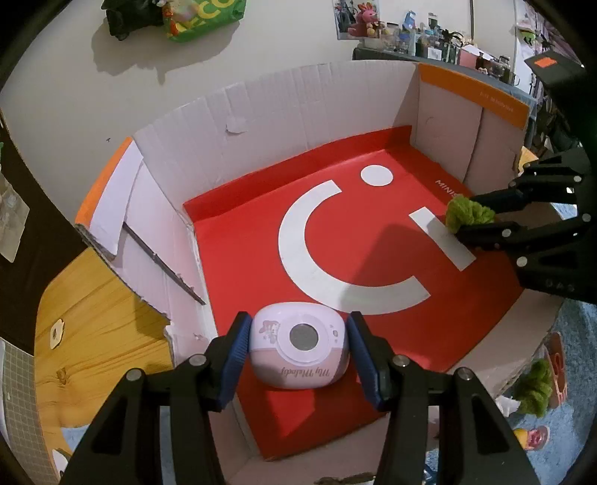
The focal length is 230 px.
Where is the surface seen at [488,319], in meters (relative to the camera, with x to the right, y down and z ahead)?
(0.127, 0.040, 0.110)

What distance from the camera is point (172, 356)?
89mm

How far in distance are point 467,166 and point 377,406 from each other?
227mm

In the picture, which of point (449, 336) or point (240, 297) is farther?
point (240, 297)

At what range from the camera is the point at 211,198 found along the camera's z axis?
0.19 metres

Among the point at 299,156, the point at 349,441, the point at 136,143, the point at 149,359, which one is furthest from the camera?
the point at 299,156

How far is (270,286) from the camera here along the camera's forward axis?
0.16 meters

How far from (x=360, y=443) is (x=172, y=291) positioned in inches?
5.49

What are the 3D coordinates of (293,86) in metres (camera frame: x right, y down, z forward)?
(-0.004, -0.139, 0.146)

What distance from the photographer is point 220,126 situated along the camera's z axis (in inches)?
5.84

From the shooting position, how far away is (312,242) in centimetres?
17.1

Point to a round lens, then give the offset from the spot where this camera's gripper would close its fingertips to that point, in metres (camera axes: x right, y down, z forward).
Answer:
(299,345), offset (0.000, 0.005, -0.031)

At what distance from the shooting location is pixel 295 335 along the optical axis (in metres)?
0.10

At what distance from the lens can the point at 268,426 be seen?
0.337ft

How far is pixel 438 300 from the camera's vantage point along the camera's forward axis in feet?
0.42

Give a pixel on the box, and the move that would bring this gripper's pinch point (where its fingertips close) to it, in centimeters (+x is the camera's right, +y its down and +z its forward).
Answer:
(336,97), offset (3.3, -17.8, 3.3)

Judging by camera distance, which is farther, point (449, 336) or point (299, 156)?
point (299, 156)

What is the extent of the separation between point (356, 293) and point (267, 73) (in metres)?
0.17

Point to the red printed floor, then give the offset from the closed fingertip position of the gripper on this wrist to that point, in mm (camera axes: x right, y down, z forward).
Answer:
(373, 157), offset (80, -143, 87)

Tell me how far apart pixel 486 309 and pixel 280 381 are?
0.455ft
